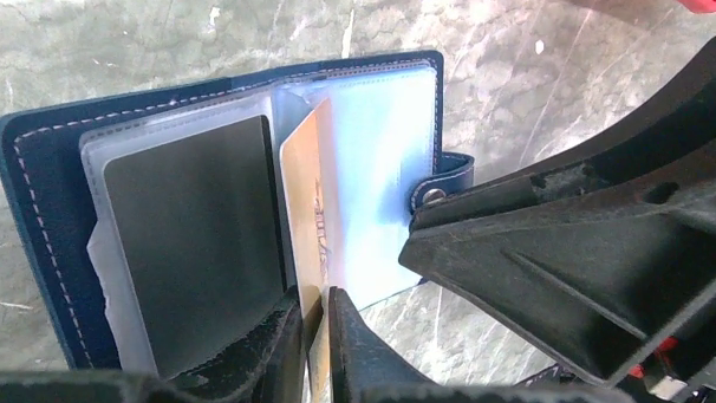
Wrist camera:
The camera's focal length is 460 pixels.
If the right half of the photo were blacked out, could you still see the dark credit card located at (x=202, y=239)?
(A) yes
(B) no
A
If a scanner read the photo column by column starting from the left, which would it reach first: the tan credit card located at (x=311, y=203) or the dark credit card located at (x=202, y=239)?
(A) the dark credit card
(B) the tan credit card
A
